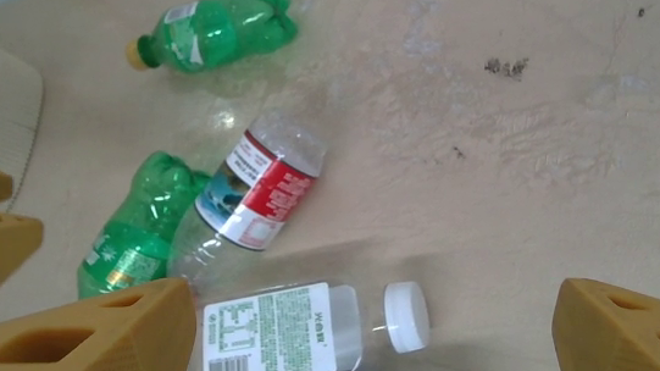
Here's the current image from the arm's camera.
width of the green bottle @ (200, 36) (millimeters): 57
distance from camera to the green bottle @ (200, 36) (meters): 0.403
